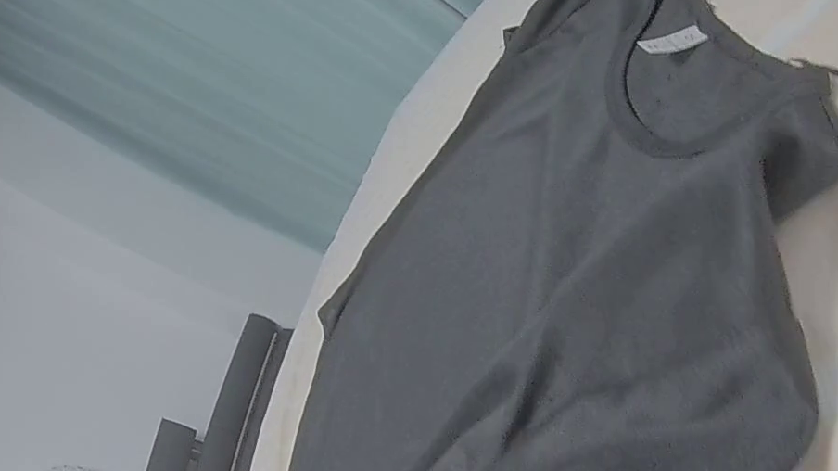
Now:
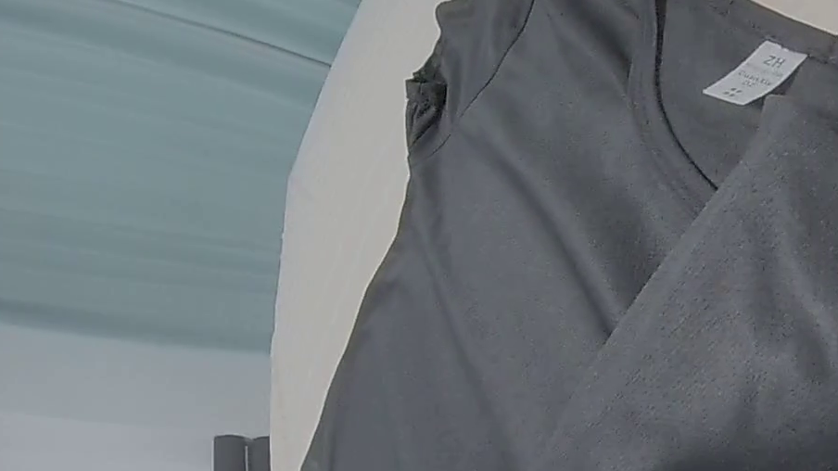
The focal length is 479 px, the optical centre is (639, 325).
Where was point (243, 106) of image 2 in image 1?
[374, 26]
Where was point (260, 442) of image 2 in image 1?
[286, 333]
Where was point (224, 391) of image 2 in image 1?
[273, 277]
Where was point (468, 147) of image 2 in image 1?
[516, 139]
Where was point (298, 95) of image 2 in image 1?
[427, 34]
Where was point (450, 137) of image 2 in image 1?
[509, 124]
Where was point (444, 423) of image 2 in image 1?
[414, 362]
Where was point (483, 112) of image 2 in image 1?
[538, 112]
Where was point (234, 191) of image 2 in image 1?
[342, 100]
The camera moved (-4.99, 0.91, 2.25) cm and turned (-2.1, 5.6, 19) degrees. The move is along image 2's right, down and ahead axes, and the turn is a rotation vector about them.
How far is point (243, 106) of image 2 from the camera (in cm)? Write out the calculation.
In image 1: (374, 26)
Lens distortion: too large to triangulate
Estimated depth ≈ 121.9 cm
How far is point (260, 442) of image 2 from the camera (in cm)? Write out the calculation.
In image 1: (286, 333)
Lens distortion: too large to triangulate
Estimated depth ≈ 181.9 cm
